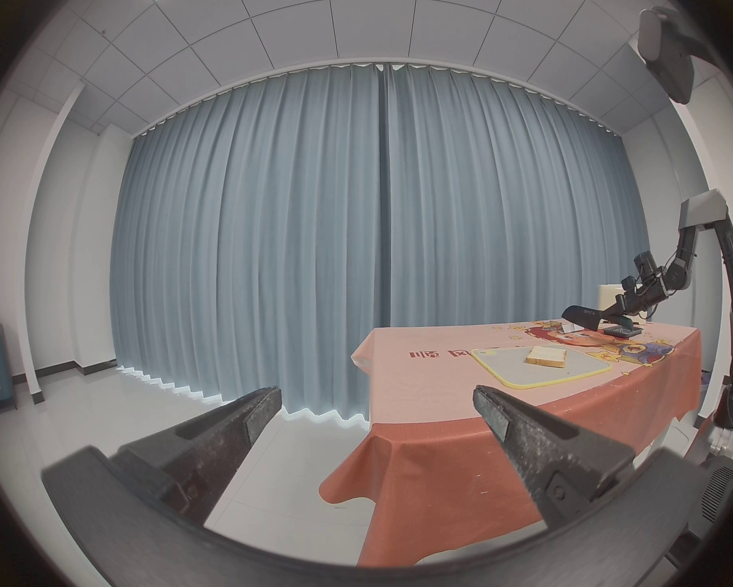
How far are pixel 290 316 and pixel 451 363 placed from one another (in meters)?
1.142

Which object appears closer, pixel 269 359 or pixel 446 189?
pixel 446 189

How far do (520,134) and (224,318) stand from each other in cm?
267.4

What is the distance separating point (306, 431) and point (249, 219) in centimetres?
147.6

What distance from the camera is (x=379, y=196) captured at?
4.011 ft

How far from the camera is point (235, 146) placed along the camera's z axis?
49.47 inches

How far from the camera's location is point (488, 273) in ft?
3.991

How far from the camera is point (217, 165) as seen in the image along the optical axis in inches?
49.86

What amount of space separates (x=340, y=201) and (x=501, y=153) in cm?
124.8

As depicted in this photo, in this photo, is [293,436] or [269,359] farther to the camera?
[269,359]

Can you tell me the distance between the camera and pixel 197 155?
125.7cm

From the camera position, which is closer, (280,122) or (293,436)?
(293,436)

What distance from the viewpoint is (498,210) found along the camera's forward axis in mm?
1191

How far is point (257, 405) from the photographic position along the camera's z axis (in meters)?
0.079

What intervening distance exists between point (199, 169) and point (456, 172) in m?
2.021

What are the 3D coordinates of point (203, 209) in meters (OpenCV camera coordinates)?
(-1.276, -0.643, 1.284)

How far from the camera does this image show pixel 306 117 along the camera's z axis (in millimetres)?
1238

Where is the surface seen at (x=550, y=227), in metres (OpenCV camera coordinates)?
(1.348, -0.473, 1.158)

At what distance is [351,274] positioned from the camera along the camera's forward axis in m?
1.249

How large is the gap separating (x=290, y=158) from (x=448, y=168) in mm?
1095

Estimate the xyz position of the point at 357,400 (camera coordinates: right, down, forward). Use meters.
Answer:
(-0.061, 0.718, 1.296)
